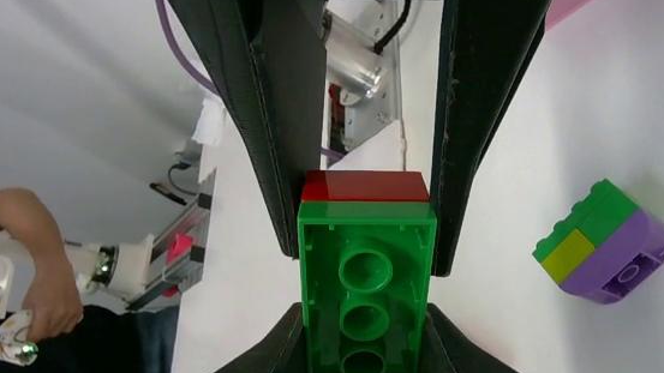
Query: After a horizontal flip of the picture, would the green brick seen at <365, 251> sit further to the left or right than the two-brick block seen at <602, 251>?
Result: right
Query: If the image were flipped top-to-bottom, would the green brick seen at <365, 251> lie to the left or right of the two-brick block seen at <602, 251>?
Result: left
